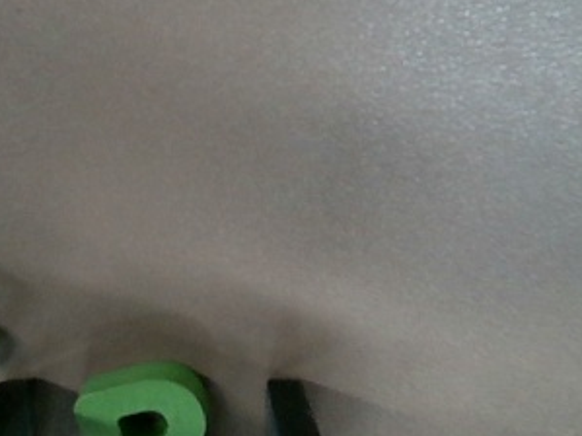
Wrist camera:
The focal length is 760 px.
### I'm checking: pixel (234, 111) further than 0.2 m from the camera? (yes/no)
no

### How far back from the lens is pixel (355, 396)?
0.161 m

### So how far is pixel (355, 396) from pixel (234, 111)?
0.064 m

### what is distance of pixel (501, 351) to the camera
0.161 m

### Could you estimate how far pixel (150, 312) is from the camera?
0.151 m

